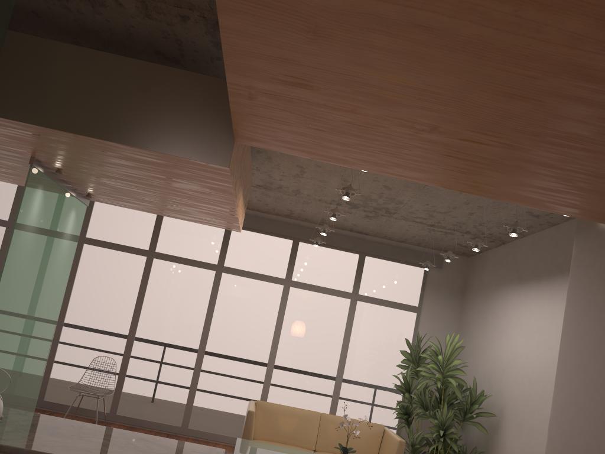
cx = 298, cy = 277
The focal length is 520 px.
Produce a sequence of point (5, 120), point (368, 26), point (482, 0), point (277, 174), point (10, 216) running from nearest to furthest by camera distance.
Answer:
point (482, 0)
point (368, 26)
point (5, 120)
point (277, 174)
point (10, 216)

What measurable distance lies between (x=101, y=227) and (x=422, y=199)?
4651 millimetres

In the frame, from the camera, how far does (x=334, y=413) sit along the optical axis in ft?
24.8

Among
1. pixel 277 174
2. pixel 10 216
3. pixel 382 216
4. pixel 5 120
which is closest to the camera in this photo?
pixel 5 120

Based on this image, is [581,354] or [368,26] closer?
[368,26]

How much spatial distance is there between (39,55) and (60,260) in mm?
2173

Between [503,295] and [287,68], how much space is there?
513cm

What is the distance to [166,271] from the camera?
25.0 ft

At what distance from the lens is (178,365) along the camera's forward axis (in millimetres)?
7479

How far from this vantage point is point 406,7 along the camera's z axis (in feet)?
5.78

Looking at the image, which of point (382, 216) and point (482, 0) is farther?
point (382, 216)

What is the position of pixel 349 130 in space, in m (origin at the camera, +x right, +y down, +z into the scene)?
(0.28, -0.80, 2.83)

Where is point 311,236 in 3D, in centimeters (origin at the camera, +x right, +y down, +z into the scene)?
(19, -62, 778)

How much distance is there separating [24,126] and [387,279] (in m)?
5.54

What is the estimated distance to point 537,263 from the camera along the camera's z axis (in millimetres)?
5860

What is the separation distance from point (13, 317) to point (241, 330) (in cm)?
366

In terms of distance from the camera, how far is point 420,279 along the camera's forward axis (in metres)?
7.87

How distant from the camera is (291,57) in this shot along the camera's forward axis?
2210 mm

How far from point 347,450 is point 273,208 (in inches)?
147

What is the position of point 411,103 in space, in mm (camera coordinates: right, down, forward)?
(520, -800, 2399)

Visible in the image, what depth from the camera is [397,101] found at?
7.89 ft

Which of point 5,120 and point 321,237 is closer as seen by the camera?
point 5,120

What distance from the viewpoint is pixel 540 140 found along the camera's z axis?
250 cm
